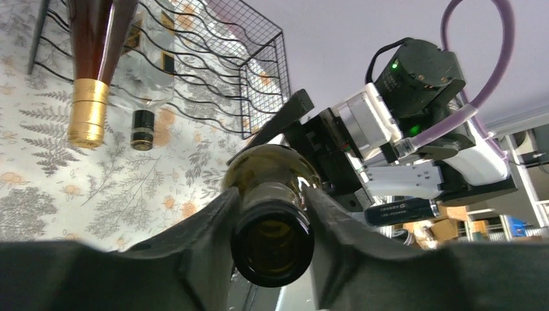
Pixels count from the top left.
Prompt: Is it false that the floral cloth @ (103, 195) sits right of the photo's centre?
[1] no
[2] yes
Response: 2

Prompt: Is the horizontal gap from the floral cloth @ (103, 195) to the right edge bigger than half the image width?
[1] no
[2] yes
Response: 2

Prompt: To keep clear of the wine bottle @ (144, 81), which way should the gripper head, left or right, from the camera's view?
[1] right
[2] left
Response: 1

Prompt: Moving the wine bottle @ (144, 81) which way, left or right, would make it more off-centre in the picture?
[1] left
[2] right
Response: 1

